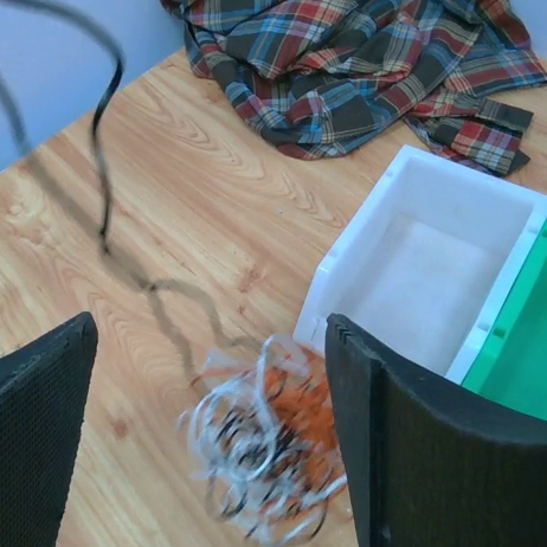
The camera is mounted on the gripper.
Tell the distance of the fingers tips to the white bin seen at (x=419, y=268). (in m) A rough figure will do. Distance is 0.34m.
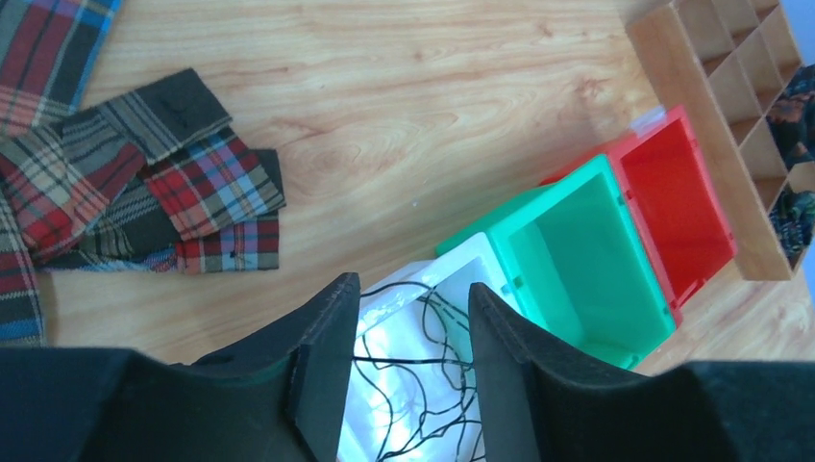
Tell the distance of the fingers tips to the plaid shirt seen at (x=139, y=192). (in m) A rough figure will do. Distance is 0.15m.
